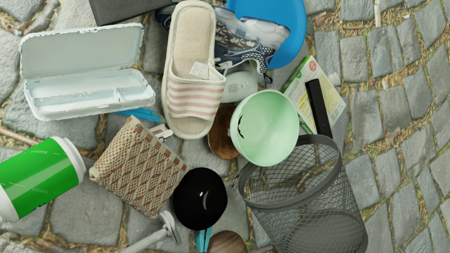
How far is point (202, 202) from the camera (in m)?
0.892
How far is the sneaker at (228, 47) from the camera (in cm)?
92.9
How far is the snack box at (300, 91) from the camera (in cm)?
113.2
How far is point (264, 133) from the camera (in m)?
0.924
